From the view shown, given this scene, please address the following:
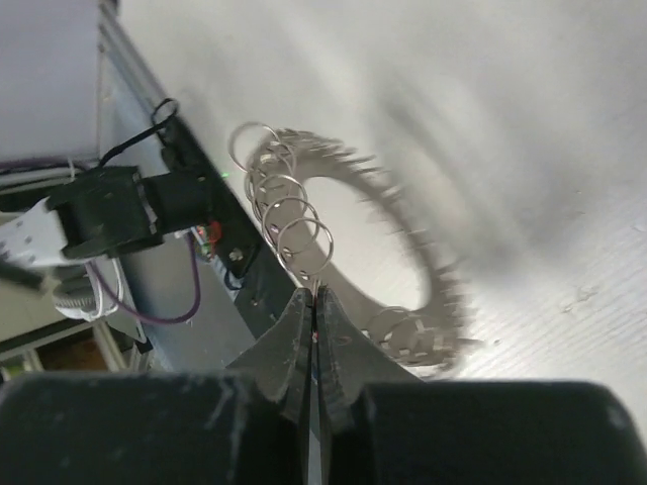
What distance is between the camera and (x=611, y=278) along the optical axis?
215 millimetres

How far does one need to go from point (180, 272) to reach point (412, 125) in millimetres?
452

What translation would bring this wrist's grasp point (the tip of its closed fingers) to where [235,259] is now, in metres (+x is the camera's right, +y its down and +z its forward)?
(-0.094, -0.001, 0.326)

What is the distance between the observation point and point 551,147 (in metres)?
0.218

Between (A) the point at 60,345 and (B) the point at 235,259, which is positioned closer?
(B) the point at 235,259

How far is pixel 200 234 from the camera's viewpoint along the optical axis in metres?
0.527

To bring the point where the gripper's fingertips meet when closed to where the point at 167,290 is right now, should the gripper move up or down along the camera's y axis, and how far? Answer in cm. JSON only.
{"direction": "down", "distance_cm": 5.6}

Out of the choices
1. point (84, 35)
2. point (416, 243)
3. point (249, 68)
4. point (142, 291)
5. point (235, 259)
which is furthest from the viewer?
point (142, 291)

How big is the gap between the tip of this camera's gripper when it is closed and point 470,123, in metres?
0.155

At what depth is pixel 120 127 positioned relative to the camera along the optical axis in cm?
63.6

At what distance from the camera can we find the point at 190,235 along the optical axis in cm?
56.6

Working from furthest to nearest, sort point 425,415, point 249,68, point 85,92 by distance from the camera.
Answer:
point 85,92 > point 249,68 > point 425,415

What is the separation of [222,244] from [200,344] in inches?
8.89

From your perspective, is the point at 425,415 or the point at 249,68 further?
the point at 249,68

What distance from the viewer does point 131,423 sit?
30mm

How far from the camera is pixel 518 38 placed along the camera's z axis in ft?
0.710

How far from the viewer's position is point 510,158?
9.24 inches

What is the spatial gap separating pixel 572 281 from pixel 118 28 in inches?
23.14

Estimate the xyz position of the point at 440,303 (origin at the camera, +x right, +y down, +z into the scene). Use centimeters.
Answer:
(7.5, 3.9, 28.1)

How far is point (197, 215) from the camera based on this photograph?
1.543 feet

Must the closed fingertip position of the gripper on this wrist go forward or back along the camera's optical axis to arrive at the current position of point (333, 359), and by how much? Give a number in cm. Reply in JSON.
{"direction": "back", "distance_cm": 6.4}

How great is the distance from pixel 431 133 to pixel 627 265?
0.125 meters

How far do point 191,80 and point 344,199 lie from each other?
0.781 feet

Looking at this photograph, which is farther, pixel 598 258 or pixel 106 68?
pixel 106 68

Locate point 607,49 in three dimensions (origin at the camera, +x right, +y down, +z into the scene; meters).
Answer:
(0.124, -0.085, 0.191)

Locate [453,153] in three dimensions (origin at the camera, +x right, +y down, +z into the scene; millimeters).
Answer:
(76, -53, 258)

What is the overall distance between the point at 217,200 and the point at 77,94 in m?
0.369
